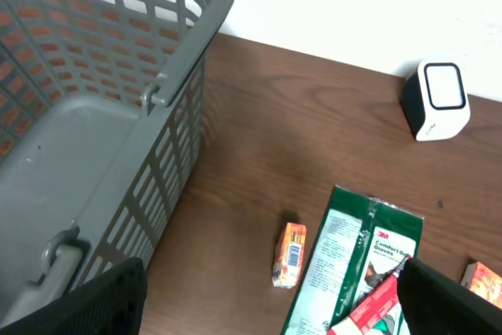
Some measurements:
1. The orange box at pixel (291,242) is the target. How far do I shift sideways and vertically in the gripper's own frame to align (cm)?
right 2.8 / down 18.1
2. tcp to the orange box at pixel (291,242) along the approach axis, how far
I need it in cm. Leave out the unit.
23.1
